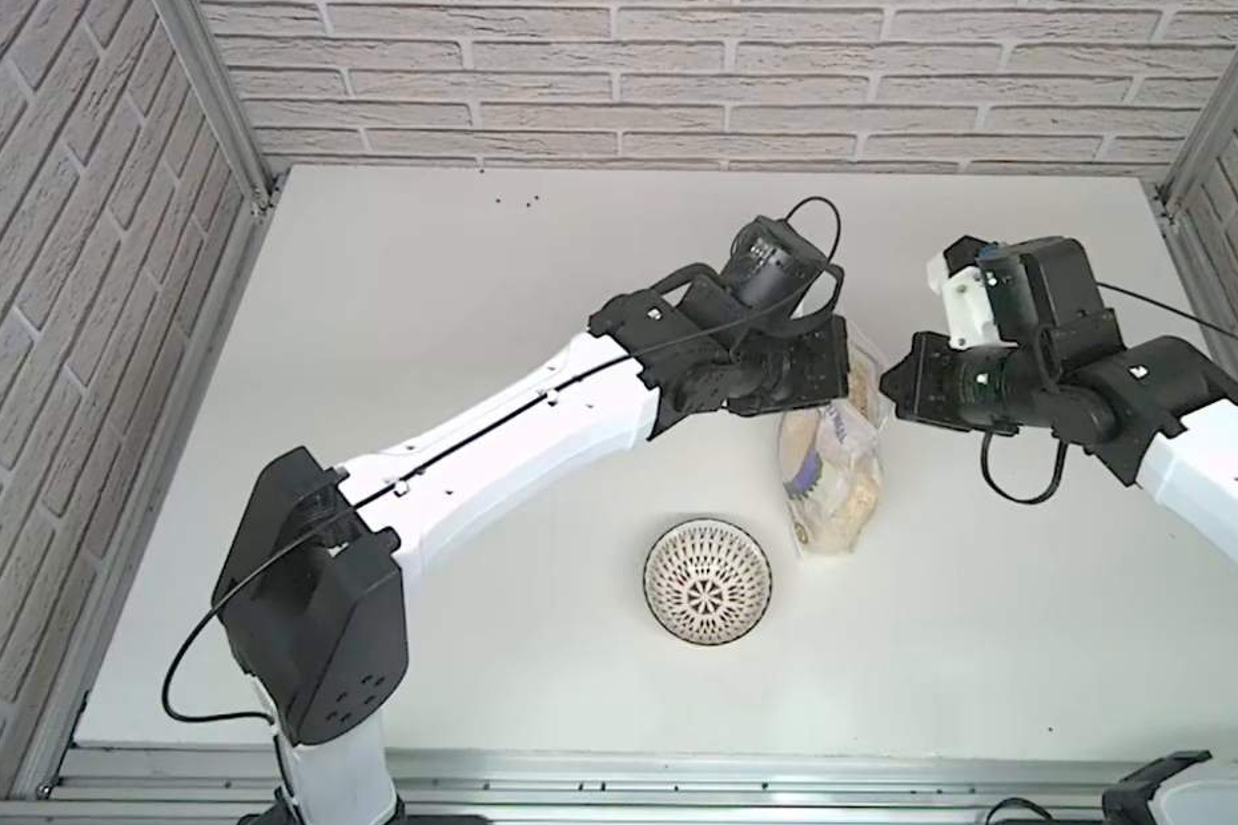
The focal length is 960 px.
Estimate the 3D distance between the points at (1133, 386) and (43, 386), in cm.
86.0
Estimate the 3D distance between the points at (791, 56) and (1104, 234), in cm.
46.0
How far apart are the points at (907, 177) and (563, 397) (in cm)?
81.5
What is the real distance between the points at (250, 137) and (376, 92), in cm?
18.4
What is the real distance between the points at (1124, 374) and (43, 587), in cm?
89.1
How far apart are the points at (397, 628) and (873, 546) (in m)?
0.560
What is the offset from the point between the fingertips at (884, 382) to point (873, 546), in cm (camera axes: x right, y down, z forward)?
1.3, 16.7, 10.6
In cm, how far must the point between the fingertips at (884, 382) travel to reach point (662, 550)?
25.2
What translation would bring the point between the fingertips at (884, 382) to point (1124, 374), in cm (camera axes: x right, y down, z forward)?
8.2, -3.2, -25.3
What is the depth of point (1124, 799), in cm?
67.3
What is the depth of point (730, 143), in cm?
120.8
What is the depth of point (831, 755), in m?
0.813
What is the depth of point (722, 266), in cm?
65.1
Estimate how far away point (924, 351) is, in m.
0.704
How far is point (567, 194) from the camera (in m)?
1.226
